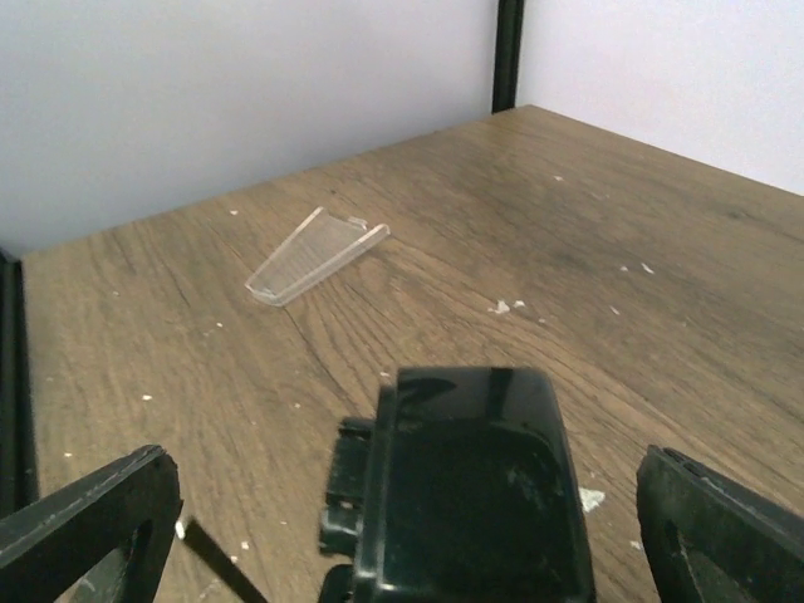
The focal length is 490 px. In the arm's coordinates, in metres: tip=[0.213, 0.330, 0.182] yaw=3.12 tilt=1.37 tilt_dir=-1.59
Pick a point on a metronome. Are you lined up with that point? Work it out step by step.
Metronome: at (471, 490)
Spot straight below the gripper: (407, 478)
Error right in the picture ≈ 0.009 m
Error up in the picture ≈ -0.021 m
Picture right, in the arm's axes = (cos(yaw), sin(yaw)) = (cos(3.12), sin(3.12)) = (-1.000, 0.022)
Picture up, in the arm's axes = (-sin(yaw), cos(yaw)) = (-0.022, -1.000)
Move = error right × picture right + error up × picture up = 0.009 × (-1.000, 0.022) + (-0.021) × (-0.022, -1.000) = (-0.009, 0.021) m
New position = tip + move = (0.213, 0.330) + (-0.009, 0.021) = (0.204, 0.351) m
Distance to move = √((-0.009)² + 0.021²) = 0.023 m
Lined up (within 0.02 m)? 0.023 ≥ 0.02, so no
